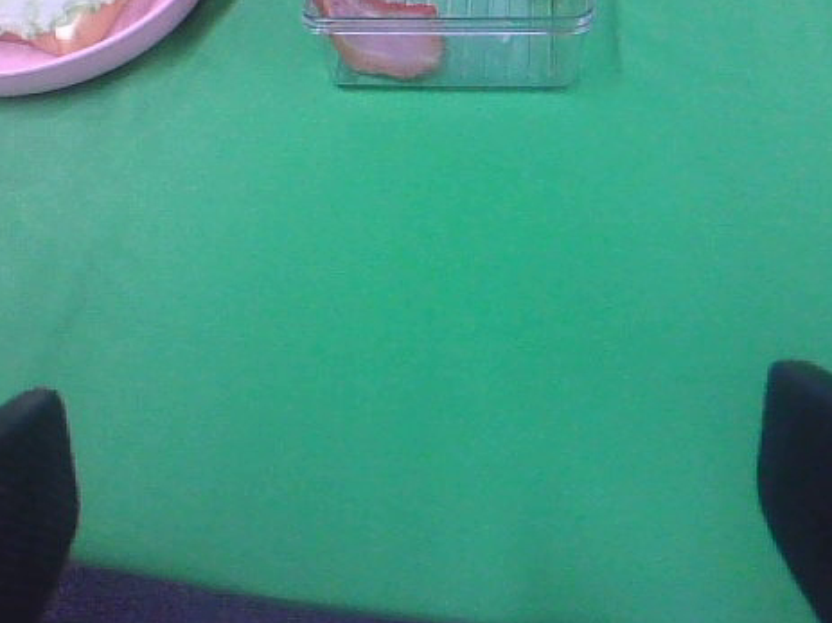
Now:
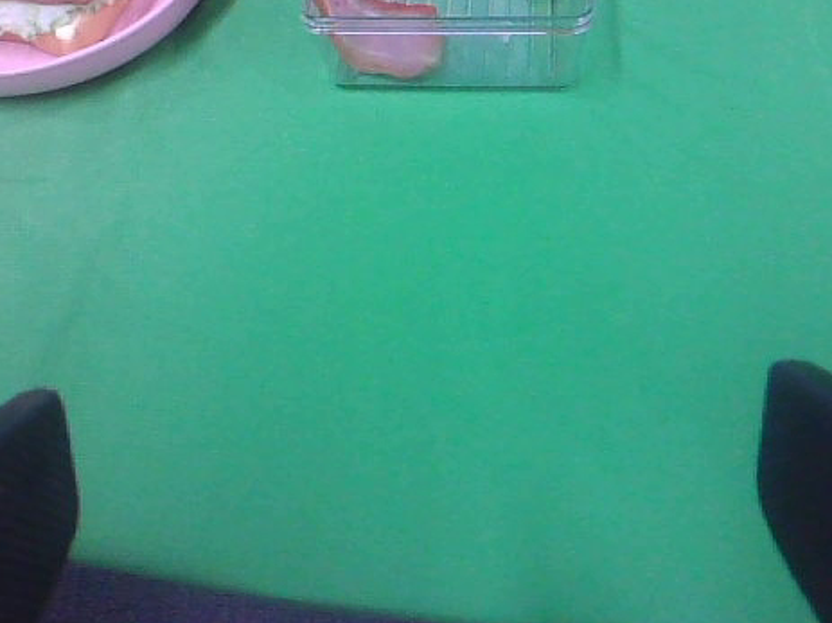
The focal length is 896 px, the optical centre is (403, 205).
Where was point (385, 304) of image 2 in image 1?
[384, 305]
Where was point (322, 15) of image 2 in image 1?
[322, 15]
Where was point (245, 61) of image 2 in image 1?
[244, 62]
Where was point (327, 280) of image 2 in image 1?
[327, 281]
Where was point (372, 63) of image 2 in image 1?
[372, 63]
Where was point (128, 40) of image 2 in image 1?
[127, 40]
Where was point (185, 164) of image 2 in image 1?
[185, 164]
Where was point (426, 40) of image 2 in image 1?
[426, 40]
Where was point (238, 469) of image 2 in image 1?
[237, 470]
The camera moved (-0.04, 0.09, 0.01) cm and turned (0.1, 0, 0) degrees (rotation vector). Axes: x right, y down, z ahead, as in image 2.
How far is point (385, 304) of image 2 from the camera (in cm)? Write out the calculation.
Same point in image 1: (384, 305)
Lens distortion: small
Without the rotation = (384, 305) rotated by (-0.1, 0, 0) degrees = (384, 307)
Shift in y = 307 - 304 = 3 px, too small to triangulate
Depth ≈ 37.2 cm
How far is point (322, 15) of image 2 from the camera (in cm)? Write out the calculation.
Same point in image 1: (322, 15)
Lens distortion: small
Without the rotation = (322, 15) rotated by (-0.1, 0, 0) degrees = (322, 17)
Shift in y = 17 - 15 = 2 px, too small to triangulate
Depth ≈ 41.6 cm
